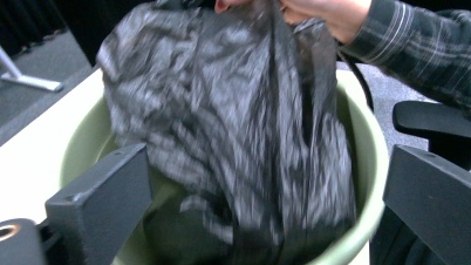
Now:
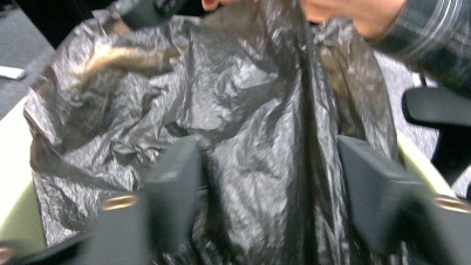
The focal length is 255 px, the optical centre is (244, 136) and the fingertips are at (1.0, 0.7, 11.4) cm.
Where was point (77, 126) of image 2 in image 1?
[130, 67]
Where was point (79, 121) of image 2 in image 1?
[131, 64]
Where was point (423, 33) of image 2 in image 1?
[384, 38]
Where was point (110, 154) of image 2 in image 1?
[147, 87]
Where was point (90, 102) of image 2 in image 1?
[138, 53]
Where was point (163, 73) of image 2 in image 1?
[185, 40]
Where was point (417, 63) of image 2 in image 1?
[385, 65]
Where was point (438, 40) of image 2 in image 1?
[397, 44]
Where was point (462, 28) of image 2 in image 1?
[415, 36]
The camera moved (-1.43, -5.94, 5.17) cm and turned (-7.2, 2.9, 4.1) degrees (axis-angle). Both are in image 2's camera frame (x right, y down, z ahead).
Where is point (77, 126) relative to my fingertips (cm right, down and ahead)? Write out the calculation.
Match in image 1: (130, 67)
Lens distortion: small
Without the rotation = (130, 67) rotated by (7.2, -2.9, -4.1) degrees = (103, 39)
Disparity in y = 39 - 126 = -87 px
Pixels from centre = 39 - 136 = -97 px
Depth = (focal length * move down - pixels from centre * move ahead) / disparity = (255 * (-5.94) - (-97) * 5.17) / (-87) = (-1514.7 - (-501.49)) / (-87) = -1013.21 / (-87) = 11.6 cm
Right of the camera = (x - centre x) * depth / focal length = (77 - 244) * 11.6 / 255 = -7.6 cm
Down from the camera = (y - centre y) * depth / focal length = (126 - 136) * 11.6 / 255 = -0.5 cm
From the fingertips = (right, down, depth) - fingertips = (-7.6, -0.5, 11.6) - (1.0, 0.7, 11.4) = (-8.6, -1.2, 0.2) cm
Between the fingers? no
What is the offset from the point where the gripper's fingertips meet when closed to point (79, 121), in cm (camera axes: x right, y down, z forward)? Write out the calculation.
Match in image 1: (131, 64)
Lens distortion: small
Without the rotation = (131, 64) rotated by (7.2, -2.9, -4.1) degrees = (103, 35)
Disparity in y = 35 - 121 = -86 px
Pixels from centre = 35 - 136 = -101 px
Depth = (focal length * move down - pixels from centre * move ahead) / disparity = (255 * (-5.94) - (-101) * 5.17) / (-86) = (-1514.7 - (-522.17)) / (-86) = -992.53 / (-86) = 11.5 cm
Right of the camera ~ -7.6 cm
Down from the camera ~ -0.7 cm
From the fingertips = (right, down, depth) - fingertips = (-7.6, -0.7, 11.5) - (1.0, 0.7, 11.4) = (-8.6, -1.4, 0.1) cm
Between the fingers? no
